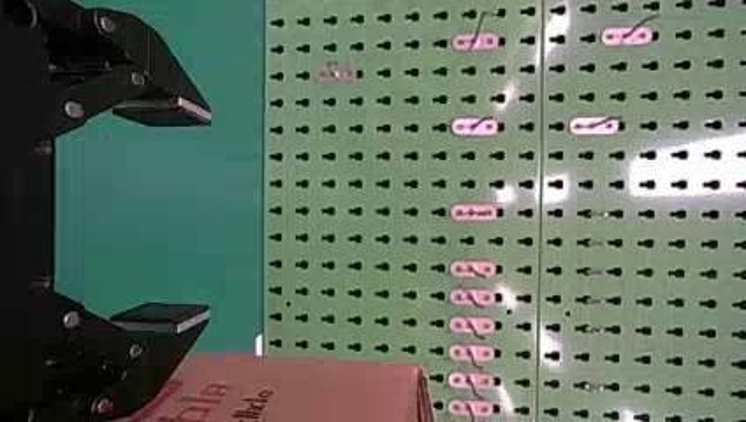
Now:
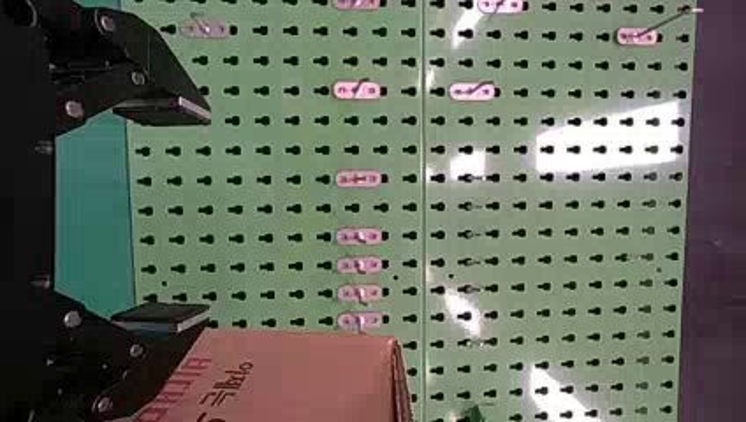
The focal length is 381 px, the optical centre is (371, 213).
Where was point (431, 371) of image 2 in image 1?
[545, 412]
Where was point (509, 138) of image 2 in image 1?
[634, 172]
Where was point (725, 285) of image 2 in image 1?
out of view
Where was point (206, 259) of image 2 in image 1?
[327, 284]
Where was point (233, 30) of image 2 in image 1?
[359, 74]
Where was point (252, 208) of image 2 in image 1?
[371, 238]
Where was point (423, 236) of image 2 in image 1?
[538, 271]
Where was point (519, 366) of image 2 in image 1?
[645, 417]
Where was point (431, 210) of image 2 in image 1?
[548, 245]
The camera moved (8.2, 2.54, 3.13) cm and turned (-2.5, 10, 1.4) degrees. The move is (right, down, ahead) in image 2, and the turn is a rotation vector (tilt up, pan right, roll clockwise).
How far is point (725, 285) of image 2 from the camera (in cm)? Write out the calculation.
Same point in image 1: out of view, so can't triangulate
Estimated depth ≈ 75.4 cm
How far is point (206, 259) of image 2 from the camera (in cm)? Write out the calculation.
Same point in image 1: (327, 284)
Lens distortion: small
With the camera's turn undone = (327, 284) rotated by (2.5, -10, -1.4) degrees = (260, 271)
Disparity in x = 260 − 206 = 54 px
Pixels from centre = 260 − 371 = -111 px
Depth = (focal length × move right − pixels from centre × move ahead) ÷ disparity = (381 × 8.2 − (-111) × 3.13) ÷ 54 = (3124.2 − (-347.43)) ÷ 54 = 3471.63 ÷ 54 = 64.3 cm
